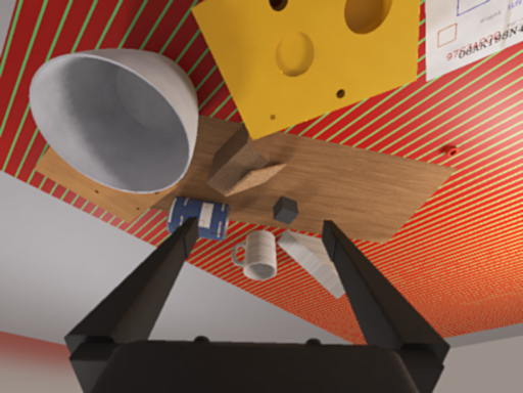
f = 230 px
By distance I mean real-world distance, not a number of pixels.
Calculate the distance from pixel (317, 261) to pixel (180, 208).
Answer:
31 centimeters
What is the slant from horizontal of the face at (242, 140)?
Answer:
89 degrees
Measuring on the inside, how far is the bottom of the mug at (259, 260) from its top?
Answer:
8 centimeters
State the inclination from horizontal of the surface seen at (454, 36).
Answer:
0 degrees
